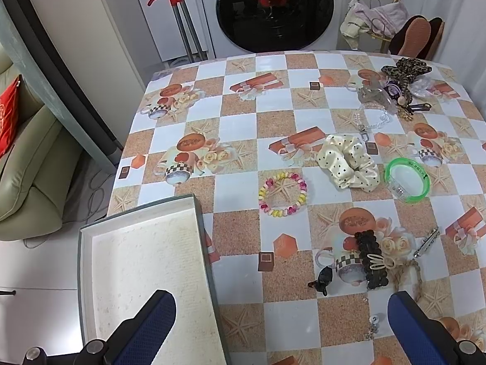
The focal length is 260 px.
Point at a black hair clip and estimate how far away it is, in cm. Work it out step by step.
Pixel: (325, 276)
Edges: (316, 291), (330, 266)
Apparent size = √((330 − 316)² + (291 − 266)²) = 29 px
True size ≈ 3.5 cm
Depth = focal length × true size / apparent size = 260 × 3.5 / 29 = 31.4 cm
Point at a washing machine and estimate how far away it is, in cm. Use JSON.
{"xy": [256, 9], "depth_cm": 78.1}
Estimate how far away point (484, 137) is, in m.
0.408
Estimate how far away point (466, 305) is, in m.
0.286
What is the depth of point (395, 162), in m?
0.368
